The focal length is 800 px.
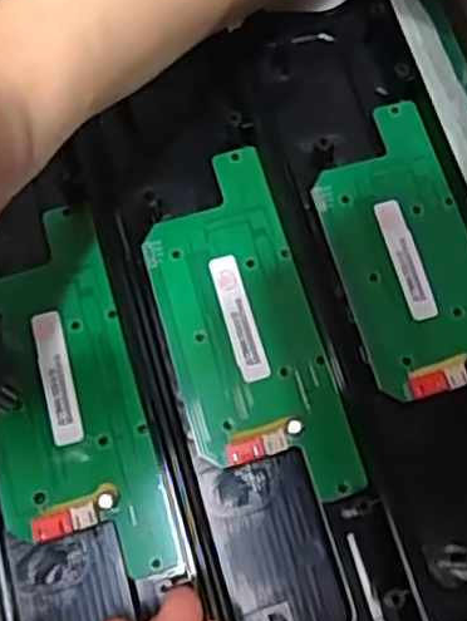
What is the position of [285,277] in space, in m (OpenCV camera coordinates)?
(0.020, -0.013, 0.303)

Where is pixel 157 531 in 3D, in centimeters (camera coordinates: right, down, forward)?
(-2.5, 7.5, 28.3)

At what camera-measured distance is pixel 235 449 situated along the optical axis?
28.4 centimetres

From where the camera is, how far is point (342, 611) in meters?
0.278

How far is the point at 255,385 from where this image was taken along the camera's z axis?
0.293 metres

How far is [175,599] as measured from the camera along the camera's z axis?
0.768 feet

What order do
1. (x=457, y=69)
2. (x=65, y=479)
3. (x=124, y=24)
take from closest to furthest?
(x=124, y=24) < (x=65, y=479) < (x=457, y=69)

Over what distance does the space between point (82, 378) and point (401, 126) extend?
0.160 meters

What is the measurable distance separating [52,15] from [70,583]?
0.188m

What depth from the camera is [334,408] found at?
11.37 inches

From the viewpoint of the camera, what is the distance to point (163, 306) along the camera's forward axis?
0.305m

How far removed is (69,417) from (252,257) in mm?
88

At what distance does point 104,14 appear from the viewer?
0.210 m

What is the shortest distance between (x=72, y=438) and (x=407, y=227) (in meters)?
0.146

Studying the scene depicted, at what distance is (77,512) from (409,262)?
149 millimetres

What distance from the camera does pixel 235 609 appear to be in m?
0.281

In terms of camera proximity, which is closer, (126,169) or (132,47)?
(132,47)

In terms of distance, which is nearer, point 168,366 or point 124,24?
point 124,24

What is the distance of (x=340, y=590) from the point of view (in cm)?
28.1

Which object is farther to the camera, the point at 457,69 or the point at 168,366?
the point at 457,69

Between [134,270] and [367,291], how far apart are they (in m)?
0.090

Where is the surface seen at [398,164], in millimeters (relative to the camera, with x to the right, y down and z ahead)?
(66, -58, 313)

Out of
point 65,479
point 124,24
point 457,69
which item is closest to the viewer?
point 124,24
